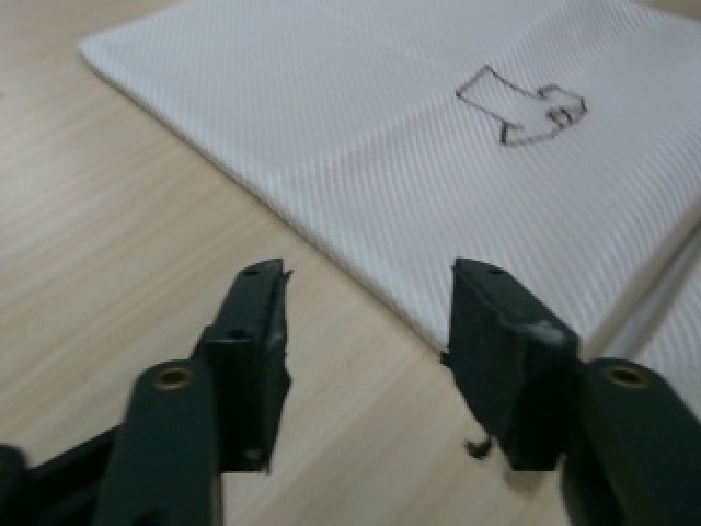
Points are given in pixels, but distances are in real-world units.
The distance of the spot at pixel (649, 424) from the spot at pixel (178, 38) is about 300 mm.
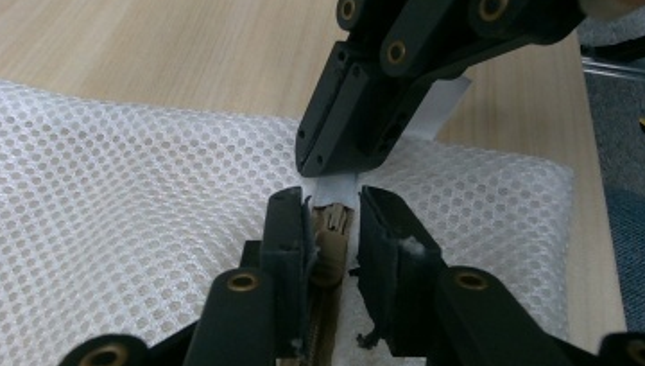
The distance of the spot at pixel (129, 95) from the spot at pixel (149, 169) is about 39 mm.
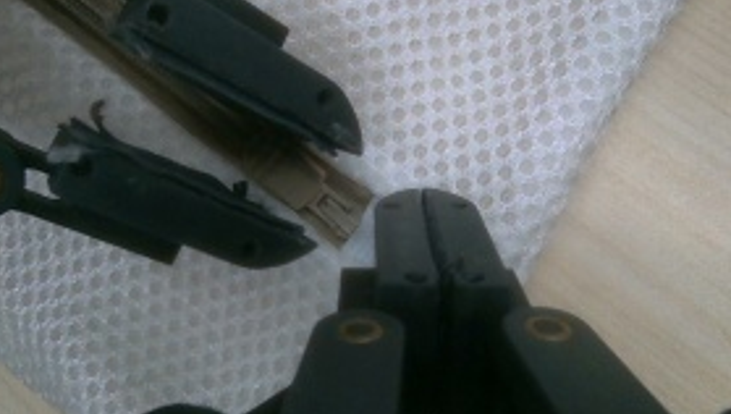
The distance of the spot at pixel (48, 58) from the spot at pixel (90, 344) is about 57 mm.
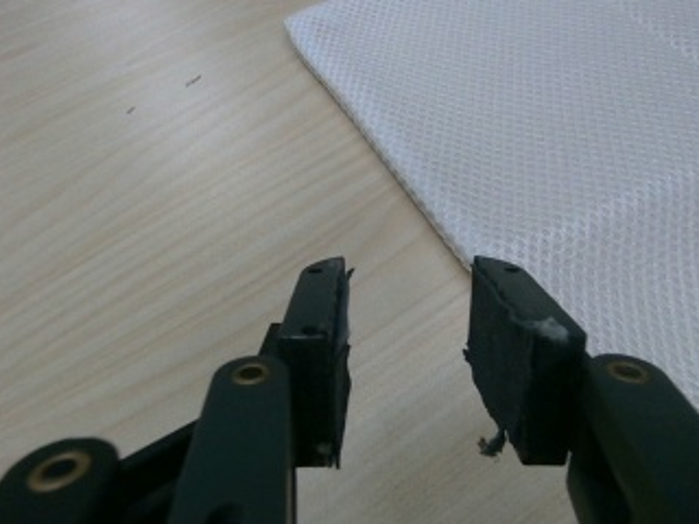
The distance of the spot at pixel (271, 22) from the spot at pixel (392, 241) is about 150 mm.
